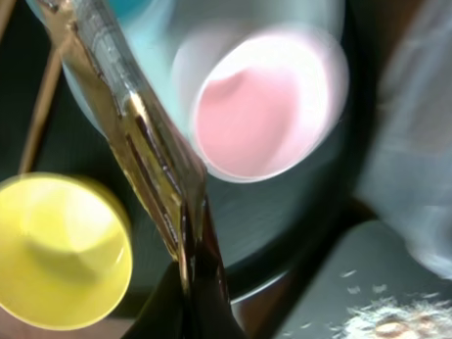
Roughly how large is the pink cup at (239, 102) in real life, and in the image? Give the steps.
True size ≈ 12.0 cm
Endpoints: (180, 102), (342, 102)
Size in the image = 342 − 180 = 162 px
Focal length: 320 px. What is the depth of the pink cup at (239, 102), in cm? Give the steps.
Distance from the camera = focal length × true size / size in the image = 320 × 12.0 / 162 = 23.7 cm
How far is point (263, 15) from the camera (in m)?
0.23
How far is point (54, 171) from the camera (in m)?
0.27
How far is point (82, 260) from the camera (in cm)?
27.6
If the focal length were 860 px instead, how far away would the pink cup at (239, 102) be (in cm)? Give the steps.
Distance from the camera = focal length × true size / size in the image = 860 × 12.0 / 162 = 63.7 cm
